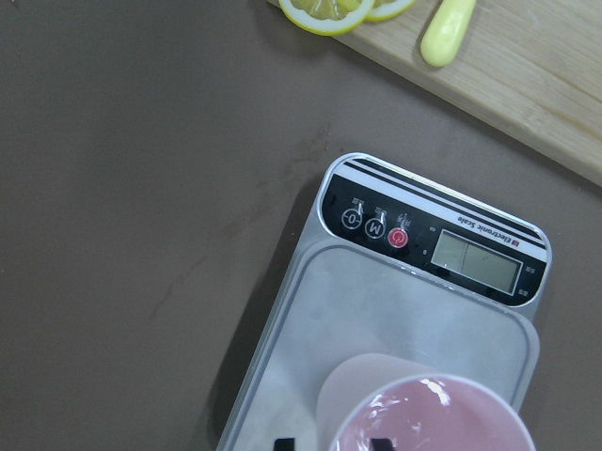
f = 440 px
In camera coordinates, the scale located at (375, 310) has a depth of 23 cm.
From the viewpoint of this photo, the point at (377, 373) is 20 cm away.
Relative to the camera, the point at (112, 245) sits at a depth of 25 cm.
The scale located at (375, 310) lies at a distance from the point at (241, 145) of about 12 cm.
